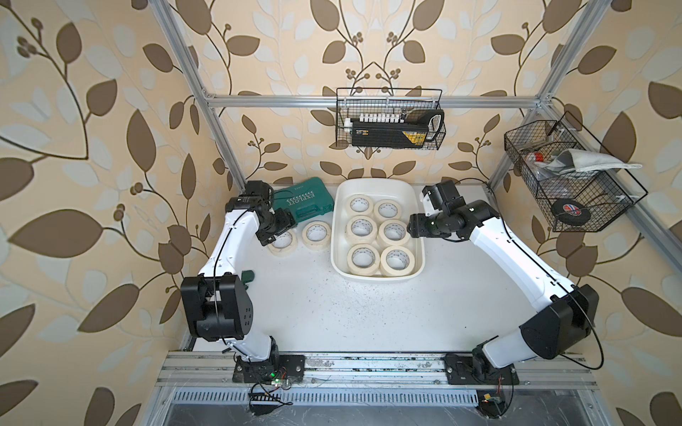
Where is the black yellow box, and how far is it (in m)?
(418, 127), 0.852 m
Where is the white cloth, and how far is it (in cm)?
(570, 160), 65.4 cm
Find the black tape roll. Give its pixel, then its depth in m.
(570, 212), 0.735 m
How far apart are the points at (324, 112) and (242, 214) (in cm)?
57.7
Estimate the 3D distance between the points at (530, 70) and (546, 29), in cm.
11.3
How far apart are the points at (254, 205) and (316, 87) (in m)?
0.54
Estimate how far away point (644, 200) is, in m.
0.61
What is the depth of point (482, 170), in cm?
121.0
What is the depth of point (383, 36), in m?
0.80
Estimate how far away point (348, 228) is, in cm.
99.2
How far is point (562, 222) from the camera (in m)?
0.72
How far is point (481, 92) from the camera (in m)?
0.92
